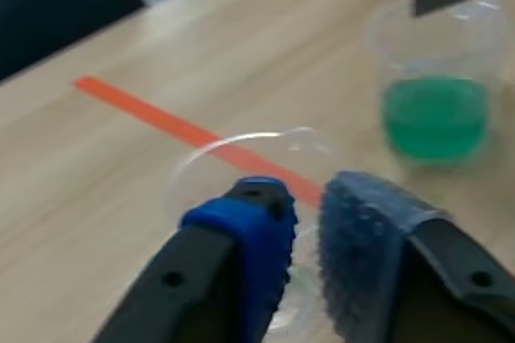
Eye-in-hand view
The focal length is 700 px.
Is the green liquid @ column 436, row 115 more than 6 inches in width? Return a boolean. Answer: False
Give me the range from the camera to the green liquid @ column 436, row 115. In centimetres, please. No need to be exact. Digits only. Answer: 46
